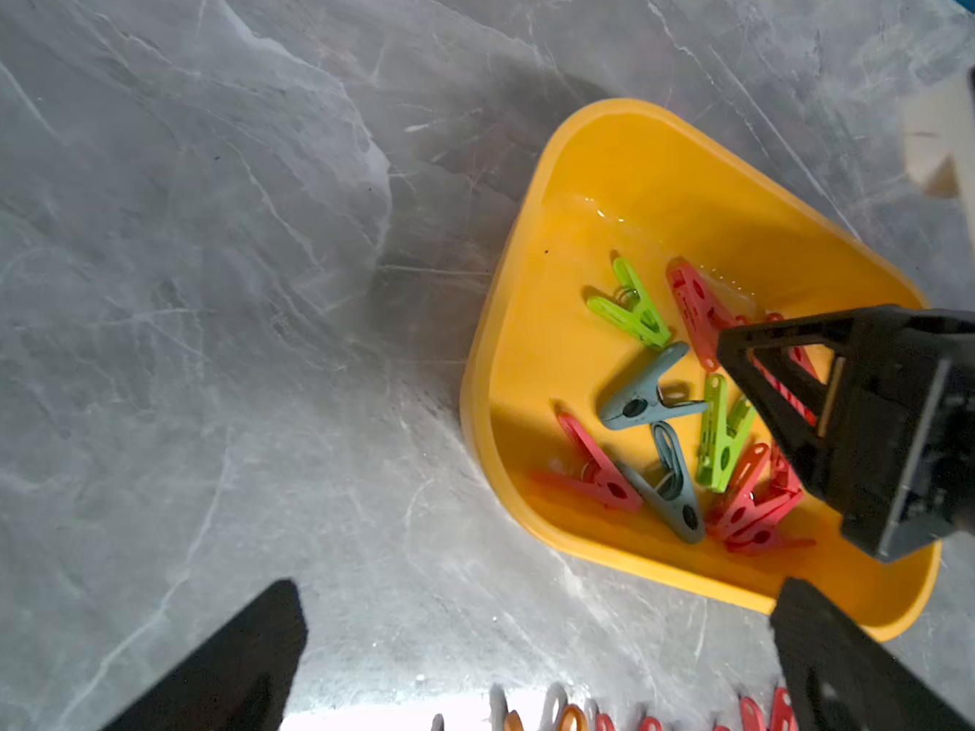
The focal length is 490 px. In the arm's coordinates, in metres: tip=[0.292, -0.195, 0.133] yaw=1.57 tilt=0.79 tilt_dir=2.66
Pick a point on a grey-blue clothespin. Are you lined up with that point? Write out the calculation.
Grey-blue clothespin: at (637, 406)
Going straight down, the gripper lands at: (424, 517)
Offset right in the picture ≈ 0.097 m
Offset up in the picture ≈ 0.044 m
Picture right, in the arm's axes = (cos(yaw), sin(yaw)) = (cos(1.57), sin(1.57)) = (0.001, 1.000)
Picture up, in the arm's axes = (-sin(yaw), cos(yaw)) = (-1.000, 0.001)
Move = offset right · picture right + offset up · picture up = 0.097 · (0.001, 1.000) + 0.044 · (-1.000, 0.001) = (-0.044, 0.097) m
Target = tip + move = (0.292, -0.195) + (-0.044, 0.097) = (0.248, -0.098) m
Length of the move = √((-0.044)² + 0.097²) = 0.107 m
Lined up (within 0.02 m)? 0.107 ≥ 0.02, so no
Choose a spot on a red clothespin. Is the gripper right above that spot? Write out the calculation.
Red clothespin: at (597, 481)
Going straight down, the gripper lands at: (424, 517)
Offset right in the picture ≈ 0.074 m
Offset up in the picture ≈ 0.012 m
Picture right, in the arm's axes = (cos(yaw), sin(yaw)) = (cos(1.57), sin(1.57)) = (0.001, 1.000)
Picture up, in the arm's axes = (-sin(yaw), cos(yaw)) = (-1.000, 0.001)
Move = offset right · picture right + offset up · picture up = 0.074 · (0.001, 1.000) + 0.012 · (-1.000, 0.001) = (-0.012, 0.074) m
Target = tip + move = (0.292, -0.195) + (-0.012, 0.074) = (0.280, -0.121) m
Length of the move = √((-0.012)² + 0.074²) = 0.075 m
Lined up (within 0.02 m)? 0.075 ≥ 0.02, so no
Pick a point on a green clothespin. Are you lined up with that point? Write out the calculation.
Green clothespin: at (637, 318)
Going straight down, the gripper lands at: (424, 517)
Offset right in the picture ≈ 0.097 m
Offset up in the picture ≈ 0.085 m
Picture right, in the arm's axes = (cos(yaw), sin(yaw)) = (cos(1.57), sin(1.57)) = (0.001, 1.000)
Picture up, in the arm's axes = (-sin(yaw), cos(yaw)) = (-1.000, 0.001)
Move = offset right · picture right + offset up · picture up = 0.097 · (0.001, 1.000) + 0.085 · (-1.000, 0.001) = (-0.085, 0.097) m
Target = tip + move = (0.292, -0.195) + (-0.085, 0.097) = (0.207, -0.098) m
Length of the move = √((-0.085)² + 0.097²) = 0.129 m
Lined up (within 0.02 m)? 0.129 ≥ 0.02, so no
